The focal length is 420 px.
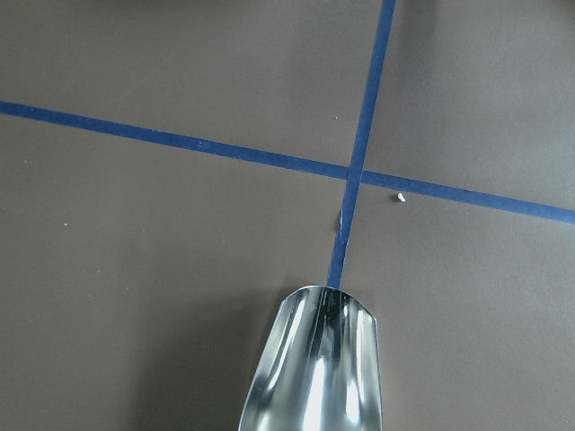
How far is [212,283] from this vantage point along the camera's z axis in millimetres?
322

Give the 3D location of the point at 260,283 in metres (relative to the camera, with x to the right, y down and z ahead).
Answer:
(-0.021, 0.054, 0.321)

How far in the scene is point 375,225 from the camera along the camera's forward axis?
0.32 m

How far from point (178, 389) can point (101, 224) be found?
0.461 feet

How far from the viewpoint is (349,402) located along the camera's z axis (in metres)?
0.29

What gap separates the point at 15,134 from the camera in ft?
1.07

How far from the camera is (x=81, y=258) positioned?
324mm

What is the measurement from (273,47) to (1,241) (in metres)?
0.26

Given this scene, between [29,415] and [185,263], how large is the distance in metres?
0.17

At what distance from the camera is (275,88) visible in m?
0.33

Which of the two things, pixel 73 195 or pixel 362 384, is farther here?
pixel 73 195

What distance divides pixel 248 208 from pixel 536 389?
0.855 ft

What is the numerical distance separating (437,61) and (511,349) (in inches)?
9.05

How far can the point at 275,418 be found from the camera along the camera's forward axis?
28.5 cm

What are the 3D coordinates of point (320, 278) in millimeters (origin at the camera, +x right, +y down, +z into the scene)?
(24, 50, 321)

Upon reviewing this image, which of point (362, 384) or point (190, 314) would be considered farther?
point (190, 314)

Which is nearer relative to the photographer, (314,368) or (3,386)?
(314,368)

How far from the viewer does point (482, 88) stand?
32.3 cm

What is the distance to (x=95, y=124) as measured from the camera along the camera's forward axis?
327 millimetres

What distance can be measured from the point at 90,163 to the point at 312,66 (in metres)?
0.19

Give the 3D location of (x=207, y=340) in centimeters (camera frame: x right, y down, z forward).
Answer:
(-6.2, 9.8, 32.0)
